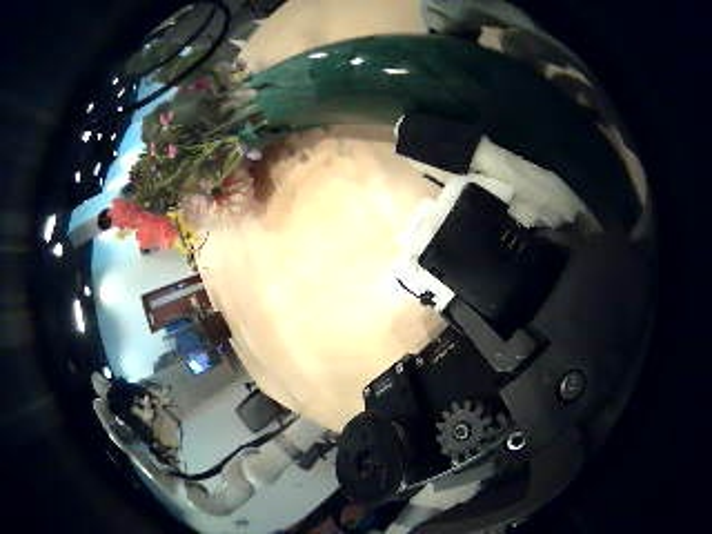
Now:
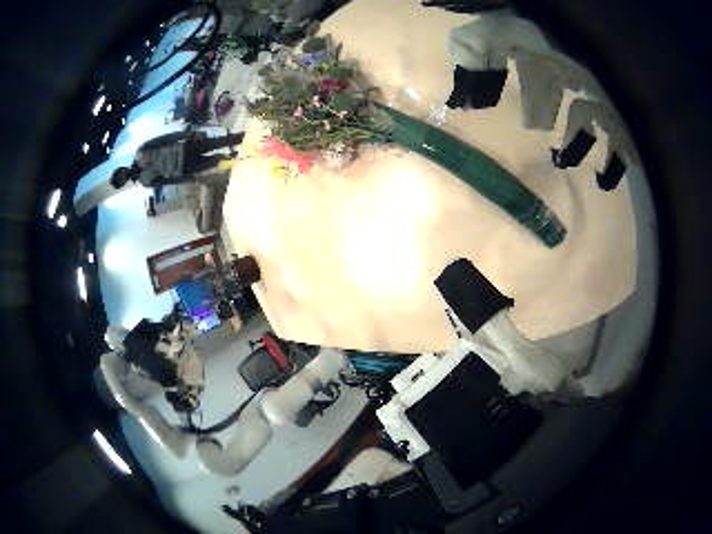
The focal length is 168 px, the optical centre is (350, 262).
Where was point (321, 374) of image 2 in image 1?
[297, 443]
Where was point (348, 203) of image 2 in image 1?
[267, 283]
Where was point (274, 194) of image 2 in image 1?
[218, 256]
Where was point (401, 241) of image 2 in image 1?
[332, 346]
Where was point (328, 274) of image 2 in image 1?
[275, 355]
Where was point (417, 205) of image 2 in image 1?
[340, 302]
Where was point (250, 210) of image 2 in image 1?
[208, 267]
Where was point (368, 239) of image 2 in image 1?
[296, 332]
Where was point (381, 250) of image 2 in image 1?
[313, 349]
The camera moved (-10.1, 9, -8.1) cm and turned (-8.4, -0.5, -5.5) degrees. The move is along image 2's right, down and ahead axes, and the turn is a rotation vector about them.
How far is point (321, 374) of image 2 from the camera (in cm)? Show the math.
Same point in image 1: (297, 443)
Lens distortion: too large to triangulate
Depth by eye ≈ 47.6 cm
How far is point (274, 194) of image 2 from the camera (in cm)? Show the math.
Same point in image 1: (218, 256)
Lens distortion: too large to triangulate
Depth by eye ≈ 40.7 cm
